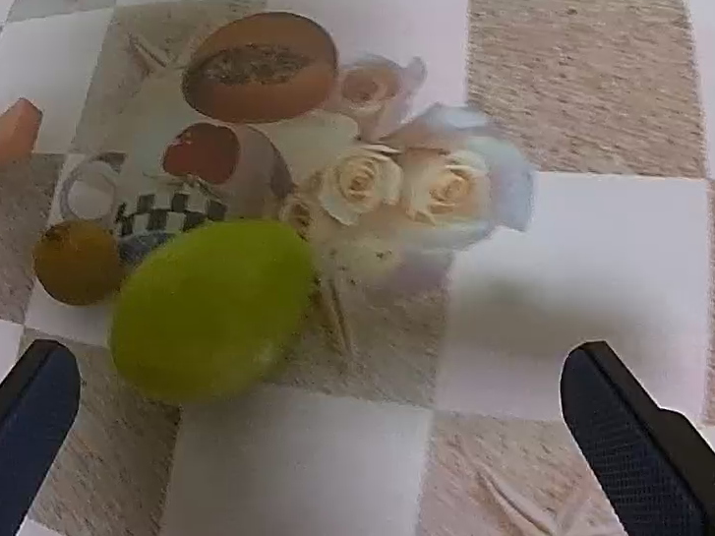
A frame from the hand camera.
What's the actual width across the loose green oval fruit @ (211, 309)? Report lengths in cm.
~5 centimetres
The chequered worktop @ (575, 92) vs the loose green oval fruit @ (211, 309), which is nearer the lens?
the loose green oval fruit
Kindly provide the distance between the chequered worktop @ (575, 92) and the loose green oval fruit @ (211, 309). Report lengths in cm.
~11 centimetres
